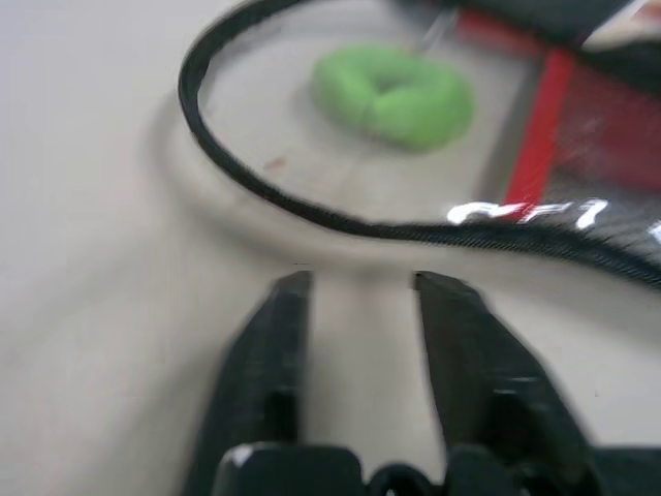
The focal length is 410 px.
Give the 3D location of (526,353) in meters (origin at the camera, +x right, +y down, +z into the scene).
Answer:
(0.037, 0.019, 0.075)

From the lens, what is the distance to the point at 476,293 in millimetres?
91

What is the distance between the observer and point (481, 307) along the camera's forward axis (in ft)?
0.280

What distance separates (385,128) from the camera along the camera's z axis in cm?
17.2

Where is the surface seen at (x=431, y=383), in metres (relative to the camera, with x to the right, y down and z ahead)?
(0.023, 0.030, 0.092)

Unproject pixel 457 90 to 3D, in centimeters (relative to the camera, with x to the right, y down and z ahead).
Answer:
(5.7, -7.2, 17.8)

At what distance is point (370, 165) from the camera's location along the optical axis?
17.1cm

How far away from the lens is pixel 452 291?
0.092 m

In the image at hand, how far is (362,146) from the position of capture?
0.176 metres

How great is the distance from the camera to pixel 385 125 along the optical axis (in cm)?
17.1

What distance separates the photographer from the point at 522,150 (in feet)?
0.530

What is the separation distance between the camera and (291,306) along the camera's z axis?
82 mm
